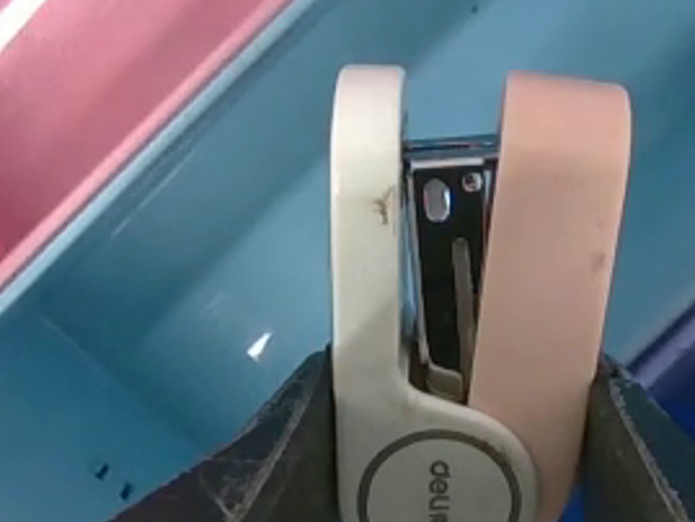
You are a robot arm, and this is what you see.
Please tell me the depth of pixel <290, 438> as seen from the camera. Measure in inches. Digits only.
4.4
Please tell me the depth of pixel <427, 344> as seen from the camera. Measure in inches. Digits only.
5.2
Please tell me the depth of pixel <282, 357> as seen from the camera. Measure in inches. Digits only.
8.9
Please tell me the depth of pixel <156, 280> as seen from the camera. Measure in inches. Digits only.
8.7
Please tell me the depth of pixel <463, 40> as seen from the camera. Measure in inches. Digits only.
8.2
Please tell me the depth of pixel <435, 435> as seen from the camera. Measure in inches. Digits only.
5.1
